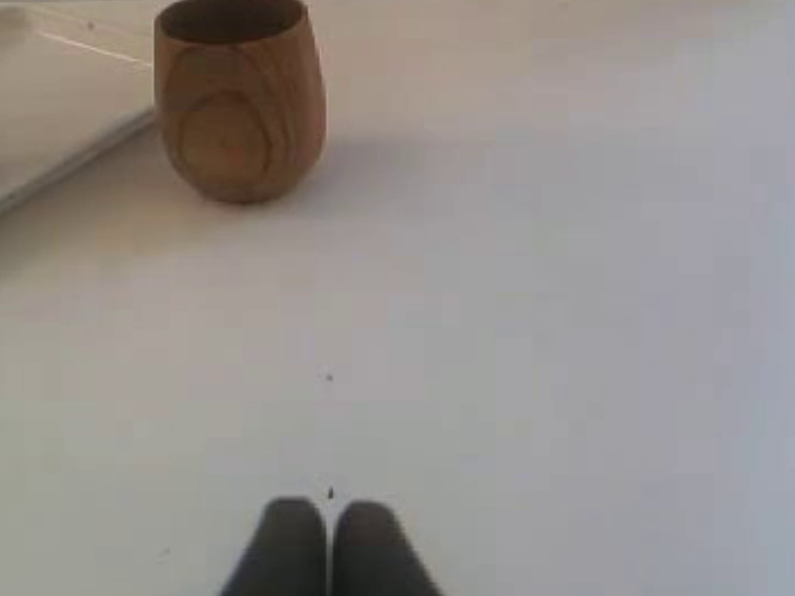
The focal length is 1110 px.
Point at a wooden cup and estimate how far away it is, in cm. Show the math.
Position in the image: (241, 94)
Edge pixels: (155, 97), (325, 97)
Span in pixels = 325 − 155 = 170 px
Physical span ≈ 7.1 cm
Distance from the camera = focal length × physical span ÷ span in pixels = 1110 × 7.1 ÷ 170 = 46.4 cm
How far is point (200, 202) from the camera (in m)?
0.488
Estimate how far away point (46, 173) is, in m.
0.499
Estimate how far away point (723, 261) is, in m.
0.423
